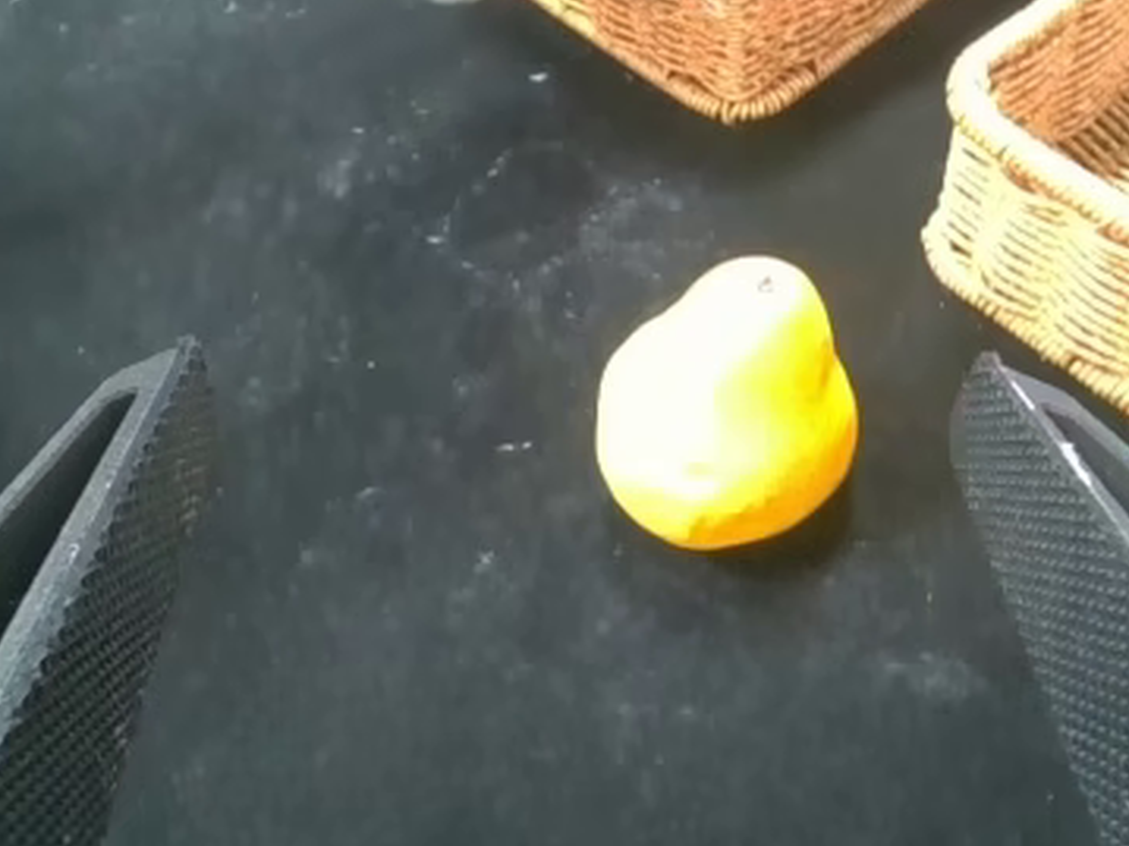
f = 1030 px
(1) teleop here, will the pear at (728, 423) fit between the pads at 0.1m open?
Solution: yes
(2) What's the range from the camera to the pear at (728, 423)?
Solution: About 26.2cm from the camera.
